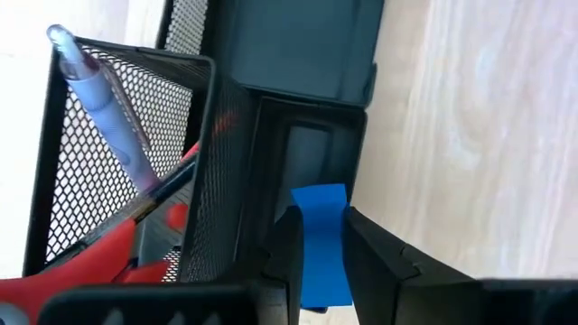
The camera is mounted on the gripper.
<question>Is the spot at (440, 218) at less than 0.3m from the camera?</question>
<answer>Yes.</answer>
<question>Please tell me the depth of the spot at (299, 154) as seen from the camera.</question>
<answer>About 0.181m.</answer>
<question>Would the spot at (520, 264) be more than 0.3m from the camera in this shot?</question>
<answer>No.</answer>
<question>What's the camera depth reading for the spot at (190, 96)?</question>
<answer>About 0.183m.</answer>
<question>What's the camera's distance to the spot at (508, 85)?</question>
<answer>About 0.165m.</answer>
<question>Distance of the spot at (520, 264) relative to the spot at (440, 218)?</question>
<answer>About 0.052m.</answer>
